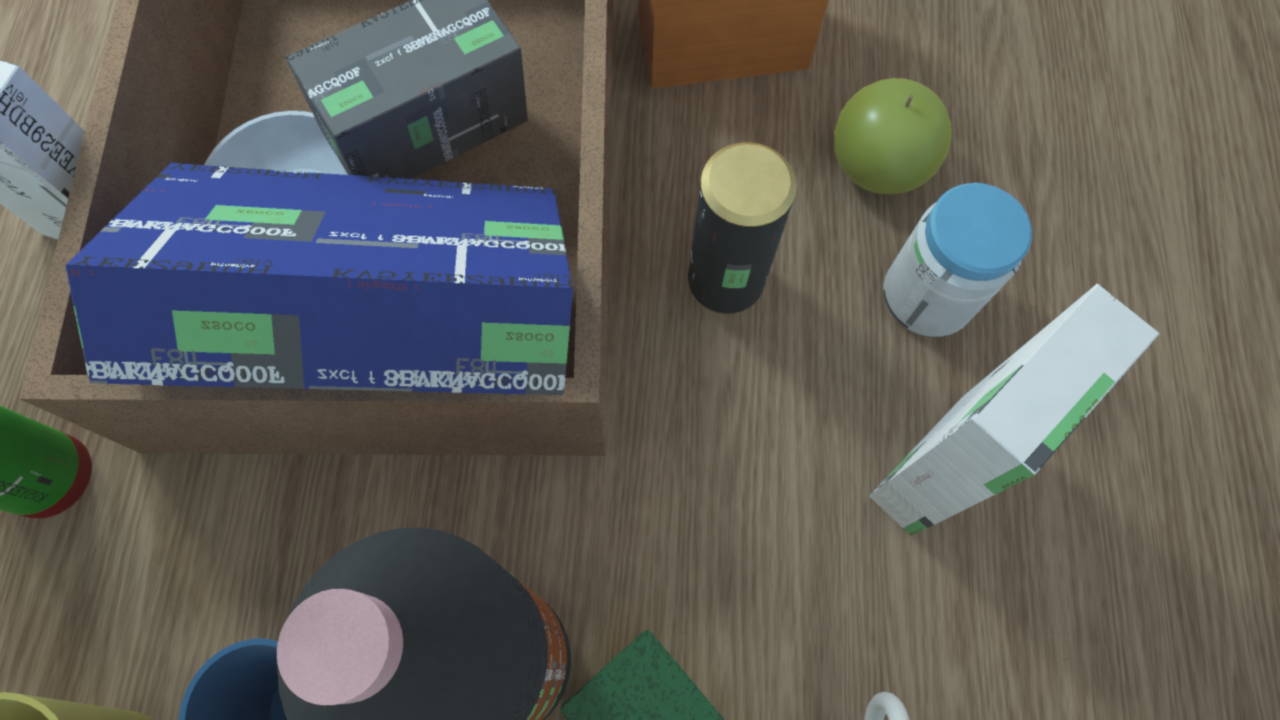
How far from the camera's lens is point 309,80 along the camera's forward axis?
0.53 m

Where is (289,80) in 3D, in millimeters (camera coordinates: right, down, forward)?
(-262, -209, 667)

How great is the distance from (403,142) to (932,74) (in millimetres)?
396

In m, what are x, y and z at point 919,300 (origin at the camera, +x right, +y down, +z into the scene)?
(0.177, -0.038, 0.564)

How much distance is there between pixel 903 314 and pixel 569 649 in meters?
0.30

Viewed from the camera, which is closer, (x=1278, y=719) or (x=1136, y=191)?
(x=1278, y=719)

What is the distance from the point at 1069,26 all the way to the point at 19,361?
79.7 centimetres

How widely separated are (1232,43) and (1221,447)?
329mm

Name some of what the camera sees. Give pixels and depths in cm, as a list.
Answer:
- box (1016, 413): 39.6 cm

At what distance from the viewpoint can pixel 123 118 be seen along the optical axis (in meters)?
0.53

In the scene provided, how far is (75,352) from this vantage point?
487 mm

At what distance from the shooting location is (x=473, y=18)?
0.55m

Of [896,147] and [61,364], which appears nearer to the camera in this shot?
[61,364]

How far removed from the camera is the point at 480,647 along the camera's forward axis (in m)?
0.29

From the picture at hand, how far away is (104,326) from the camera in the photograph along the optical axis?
1.348 ft

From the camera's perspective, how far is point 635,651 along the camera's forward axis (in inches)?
20.08

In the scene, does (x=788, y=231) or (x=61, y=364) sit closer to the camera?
(x=61, y=364)

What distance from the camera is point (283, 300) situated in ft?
1.37
